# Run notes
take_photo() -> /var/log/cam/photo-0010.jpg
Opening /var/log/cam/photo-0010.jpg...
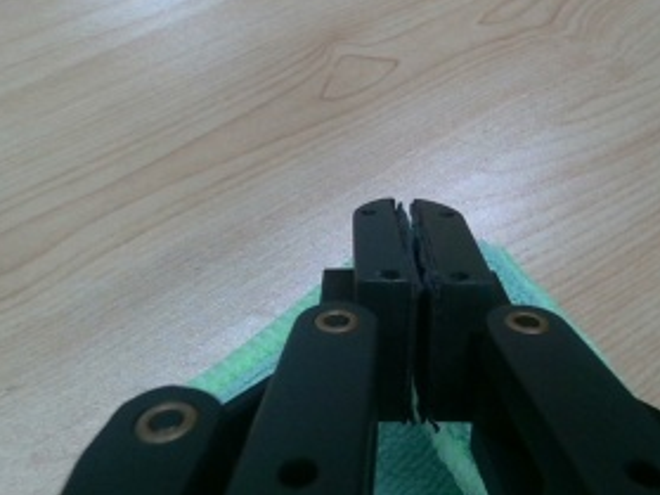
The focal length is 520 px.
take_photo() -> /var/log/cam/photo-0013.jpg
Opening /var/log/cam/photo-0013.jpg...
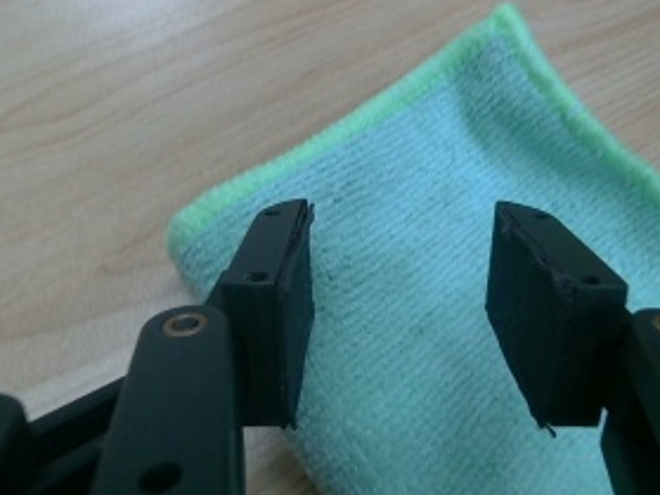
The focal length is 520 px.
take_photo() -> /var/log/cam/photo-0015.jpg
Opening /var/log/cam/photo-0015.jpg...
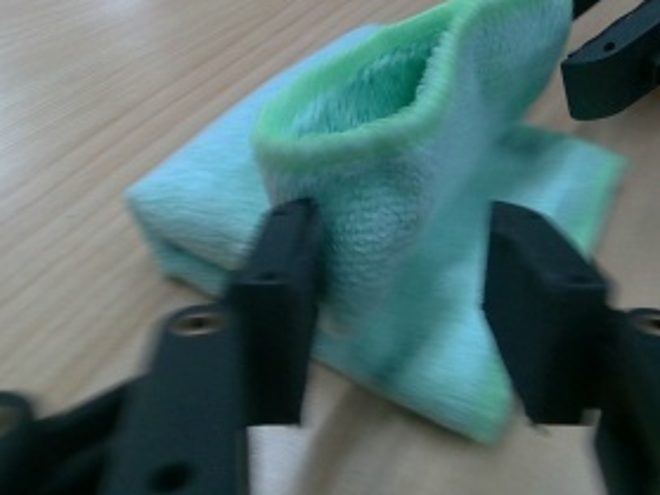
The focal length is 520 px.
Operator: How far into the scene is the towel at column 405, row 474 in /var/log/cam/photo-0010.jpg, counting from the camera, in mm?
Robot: The camera is 104 millimetres from the towel at column 405, row 474 in /var/log/cam/photo-0010.jpg.
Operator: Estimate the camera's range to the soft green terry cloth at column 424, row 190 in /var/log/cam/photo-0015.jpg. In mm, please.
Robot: About 114 millimetres from the camera.
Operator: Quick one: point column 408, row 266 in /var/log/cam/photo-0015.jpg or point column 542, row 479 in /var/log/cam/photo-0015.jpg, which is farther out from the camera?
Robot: It's point column 408, row 266 in /var/log/cam/photo-0015.jpg.
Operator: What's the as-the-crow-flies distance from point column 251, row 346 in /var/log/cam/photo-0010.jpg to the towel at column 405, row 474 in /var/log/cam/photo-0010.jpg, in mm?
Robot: Around 47 millimetres, point to point.
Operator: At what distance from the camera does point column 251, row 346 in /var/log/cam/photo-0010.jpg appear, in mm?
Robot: 127 millimetres or so.
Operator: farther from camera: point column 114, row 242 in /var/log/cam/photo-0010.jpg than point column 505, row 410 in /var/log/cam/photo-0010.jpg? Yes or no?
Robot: yes
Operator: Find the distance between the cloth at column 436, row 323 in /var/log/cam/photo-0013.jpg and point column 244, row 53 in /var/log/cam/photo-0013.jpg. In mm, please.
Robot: Roughly 105 millimetres in a straight line.
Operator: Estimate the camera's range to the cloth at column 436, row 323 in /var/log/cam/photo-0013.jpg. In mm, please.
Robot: The cloth at column 436, row 323 in /var/log/cam/photo-0013.jpg sits about 120 millimetres away.
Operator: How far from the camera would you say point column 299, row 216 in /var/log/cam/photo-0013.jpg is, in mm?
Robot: It's roughly 103 millimetres from the lens.
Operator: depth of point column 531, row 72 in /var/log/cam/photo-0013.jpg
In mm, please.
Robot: Estimated at 146 millimetres.
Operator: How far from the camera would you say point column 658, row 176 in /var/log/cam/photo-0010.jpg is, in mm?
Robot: It's about 165 millimetres away.
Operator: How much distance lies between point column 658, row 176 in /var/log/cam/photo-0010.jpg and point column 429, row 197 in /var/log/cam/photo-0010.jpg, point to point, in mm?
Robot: It's about 81 millimetres.
